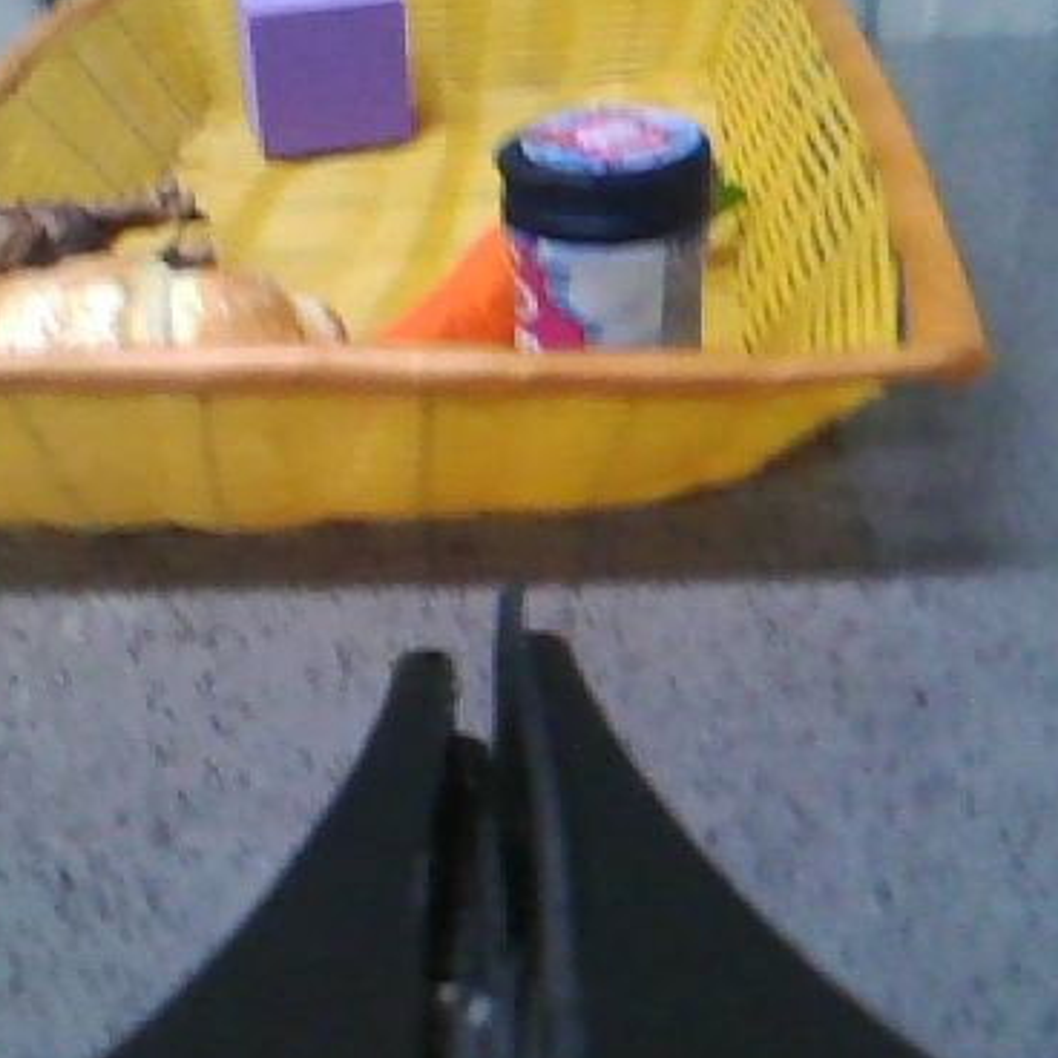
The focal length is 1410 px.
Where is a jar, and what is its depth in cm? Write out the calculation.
Pixel: (605, 185)
Endpoints: (506, 229), (704, 224)
Size in pixels = √((704 − 506)² + (229 − 224)²) = 198 px
Real size ≈ 4.3 cm
Depth = focal length × real size ÷ size in pixels = 1410 × 4.3 ÷ 198 = 30.6 cm
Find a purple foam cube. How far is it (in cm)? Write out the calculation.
Pixel: (326, 56)
Endpoints: (242, 66), (405, 50)
Size in pixels = √((405 − 242)² + (66 − 50)²) = 164 px
Real size ≈ 6.2 cm
Depth = focal length × real size ÷ size in pixels = 1410 × 6.2 ÷ 164 = 53.3 cm
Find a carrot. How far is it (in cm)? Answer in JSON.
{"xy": [464, 306], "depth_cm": 36.2}
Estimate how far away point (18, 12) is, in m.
0.77
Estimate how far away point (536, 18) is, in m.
0.61
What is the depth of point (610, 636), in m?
0.29
